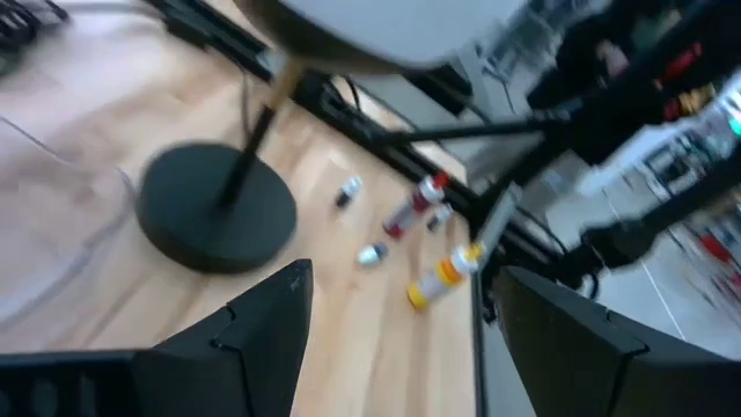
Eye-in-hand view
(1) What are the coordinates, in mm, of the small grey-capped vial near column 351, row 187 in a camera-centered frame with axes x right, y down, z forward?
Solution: (-29, -33, 489)
